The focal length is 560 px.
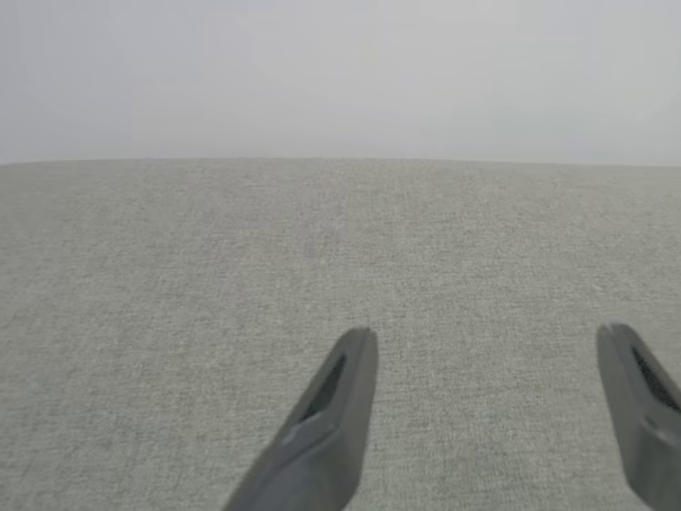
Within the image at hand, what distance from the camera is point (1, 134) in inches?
23.66

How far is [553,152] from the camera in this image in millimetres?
571

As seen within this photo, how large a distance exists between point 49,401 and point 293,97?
39.0 cm

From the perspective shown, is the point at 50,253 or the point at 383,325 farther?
the point at 50,253

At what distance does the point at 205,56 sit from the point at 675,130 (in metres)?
0.487

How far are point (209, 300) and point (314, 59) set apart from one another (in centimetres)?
33.5

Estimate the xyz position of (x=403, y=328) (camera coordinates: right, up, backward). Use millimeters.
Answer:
(27, -32, -242)

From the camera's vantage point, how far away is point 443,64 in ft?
1.750

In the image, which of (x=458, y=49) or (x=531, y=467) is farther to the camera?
(x=458, y=49)

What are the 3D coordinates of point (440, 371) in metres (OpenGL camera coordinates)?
(0.039, -0.046, -0.219)

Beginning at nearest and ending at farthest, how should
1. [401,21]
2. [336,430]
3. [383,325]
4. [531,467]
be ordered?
[336,430] < [531,467] < [383,325] < [401,21]

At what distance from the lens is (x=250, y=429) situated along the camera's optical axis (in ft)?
0.693

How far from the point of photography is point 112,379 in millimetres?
243

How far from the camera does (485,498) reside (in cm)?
17.4

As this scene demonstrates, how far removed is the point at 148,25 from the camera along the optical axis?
0.537 meters

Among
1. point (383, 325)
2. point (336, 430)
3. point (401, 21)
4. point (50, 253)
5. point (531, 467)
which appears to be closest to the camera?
point (336, 430)

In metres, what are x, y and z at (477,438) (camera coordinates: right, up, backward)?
(0.048, -0.065, -0.192)

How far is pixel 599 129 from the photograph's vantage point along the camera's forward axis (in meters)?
0.556

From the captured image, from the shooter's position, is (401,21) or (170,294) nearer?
(170,294)

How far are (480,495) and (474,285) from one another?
0.355 ft

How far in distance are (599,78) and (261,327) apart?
45.5 centimetres

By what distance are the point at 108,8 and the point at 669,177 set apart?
0.483 metres

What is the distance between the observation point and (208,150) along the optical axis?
595mm
